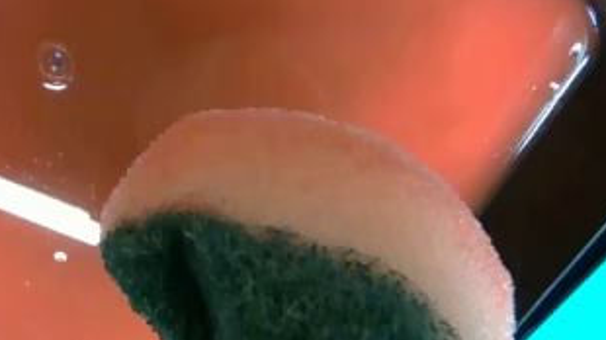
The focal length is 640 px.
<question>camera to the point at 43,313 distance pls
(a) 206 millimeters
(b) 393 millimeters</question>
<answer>a</answer>
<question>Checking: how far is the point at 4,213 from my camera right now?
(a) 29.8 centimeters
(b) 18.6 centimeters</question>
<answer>b</answer>
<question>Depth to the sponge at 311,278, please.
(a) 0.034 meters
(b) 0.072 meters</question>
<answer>b</answer>
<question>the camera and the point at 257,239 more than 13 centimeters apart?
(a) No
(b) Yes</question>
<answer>a</answer>
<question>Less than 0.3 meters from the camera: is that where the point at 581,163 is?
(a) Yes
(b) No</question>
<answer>a</answer>
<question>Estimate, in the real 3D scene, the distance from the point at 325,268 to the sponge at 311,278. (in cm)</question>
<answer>0.2 centimeters</answer>
